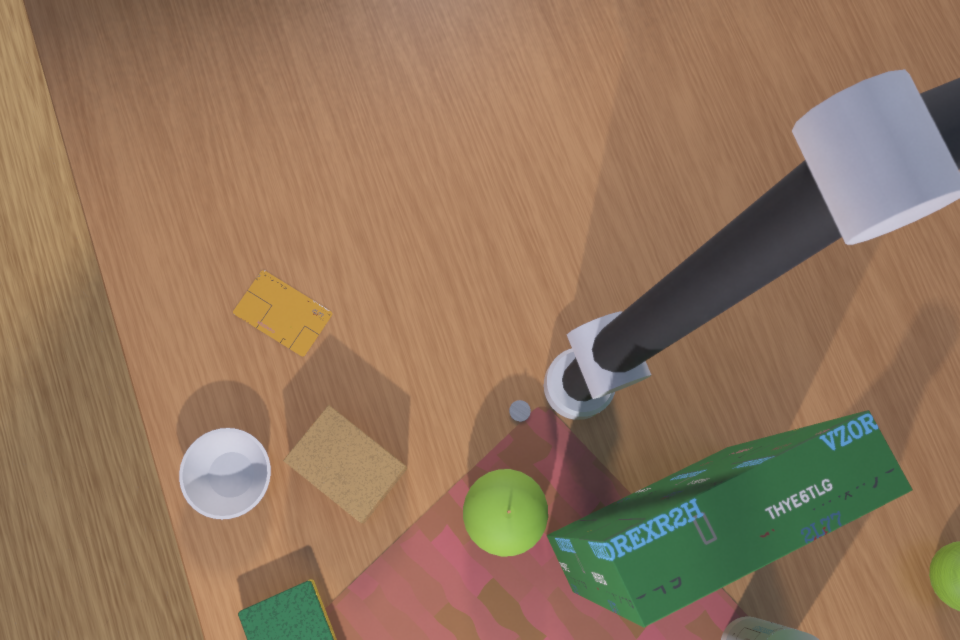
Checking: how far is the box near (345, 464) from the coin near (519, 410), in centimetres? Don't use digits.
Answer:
eighteen centimetres
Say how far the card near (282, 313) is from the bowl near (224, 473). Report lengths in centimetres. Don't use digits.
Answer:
seventeen centimetres
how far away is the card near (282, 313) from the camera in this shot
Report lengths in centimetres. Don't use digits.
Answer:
ninety-three centimetres
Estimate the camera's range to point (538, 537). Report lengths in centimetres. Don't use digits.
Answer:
eighty-four centimetres
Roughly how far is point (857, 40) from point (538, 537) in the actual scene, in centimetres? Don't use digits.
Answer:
sixty-six centimetres
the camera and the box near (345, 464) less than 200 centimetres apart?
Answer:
yep
